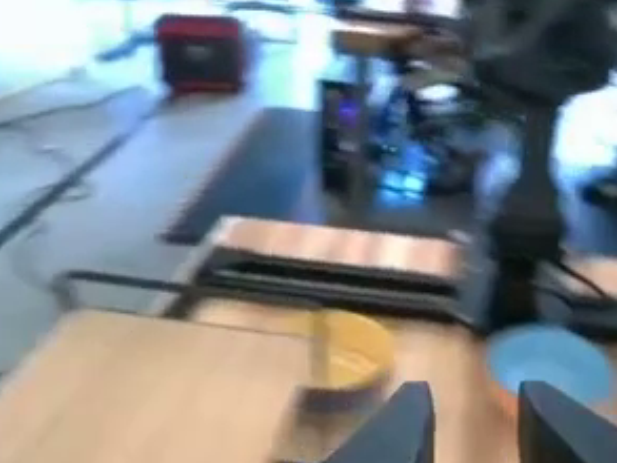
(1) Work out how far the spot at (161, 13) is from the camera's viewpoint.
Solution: About 404 centimetres
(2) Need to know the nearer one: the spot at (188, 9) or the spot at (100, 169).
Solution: The spot at (100, 169)
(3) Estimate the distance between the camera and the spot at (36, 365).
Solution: About 50 centimetres
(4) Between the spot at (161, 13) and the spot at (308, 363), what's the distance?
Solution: About 385 centimetres
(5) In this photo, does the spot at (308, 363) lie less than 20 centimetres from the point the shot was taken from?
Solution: No
